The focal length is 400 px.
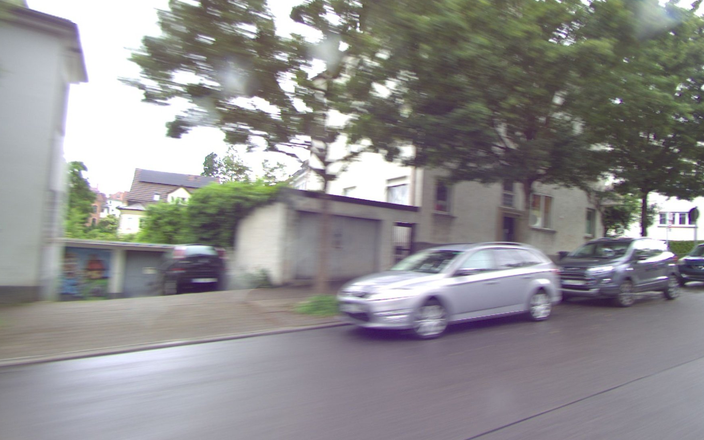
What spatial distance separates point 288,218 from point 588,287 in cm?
810

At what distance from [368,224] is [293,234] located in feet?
9.21

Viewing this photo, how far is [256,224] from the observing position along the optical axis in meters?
12.9

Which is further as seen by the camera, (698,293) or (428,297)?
(698,293)

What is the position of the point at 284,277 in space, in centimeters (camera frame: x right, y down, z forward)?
(-200, 163, 1171)

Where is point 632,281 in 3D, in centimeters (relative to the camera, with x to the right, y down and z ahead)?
(694, 146, 976)

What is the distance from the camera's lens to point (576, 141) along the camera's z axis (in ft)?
42.3

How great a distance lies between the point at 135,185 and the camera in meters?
48.5

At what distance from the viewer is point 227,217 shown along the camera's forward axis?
1413 cm

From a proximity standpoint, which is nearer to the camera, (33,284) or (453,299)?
(453,299)

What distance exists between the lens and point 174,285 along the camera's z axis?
11.6 m

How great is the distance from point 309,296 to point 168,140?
4.46 metres

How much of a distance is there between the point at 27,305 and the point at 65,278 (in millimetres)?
8924

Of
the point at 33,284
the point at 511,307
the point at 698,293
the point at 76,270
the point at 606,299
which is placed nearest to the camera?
the point at 511,307

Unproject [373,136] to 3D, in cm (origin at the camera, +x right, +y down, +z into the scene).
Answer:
(54, -198, 985)

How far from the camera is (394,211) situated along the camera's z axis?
45.7 feet

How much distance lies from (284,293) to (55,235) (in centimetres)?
651

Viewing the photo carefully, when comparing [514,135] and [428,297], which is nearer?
[428,297]

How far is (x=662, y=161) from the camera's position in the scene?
1529 cm

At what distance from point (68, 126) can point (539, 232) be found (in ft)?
60.7

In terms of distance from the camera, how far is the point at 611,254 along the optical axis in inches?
384

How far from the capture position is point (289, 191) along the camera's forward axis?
38.0 ft

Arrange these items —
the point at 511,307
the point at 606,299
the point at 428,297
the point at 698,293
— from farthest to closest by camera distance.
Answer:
the point at 698,293
the point at 606,299
the point at 511,307
the point at 428,297
